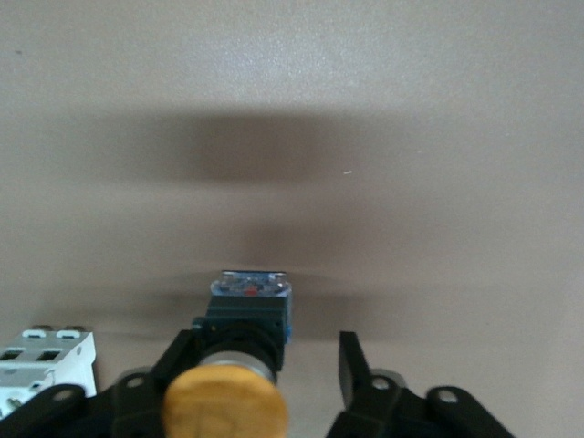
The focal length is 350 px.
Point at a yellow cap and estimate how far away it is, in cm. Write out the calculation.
Location: (213, 401)
Opposite edges: (163, 401), (284, 401)
Span in pixels = 284 - 163 = 121 px
Physical span ≈ 3.6 cm
Distance from the camera = focal length · physical span / span in pixels = 350 · 3.6 / 121 = 10.4 cm
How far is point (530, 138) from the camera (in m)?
0.159
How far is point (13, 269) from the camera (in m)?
0.174
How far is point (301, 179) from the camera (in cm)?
16.3
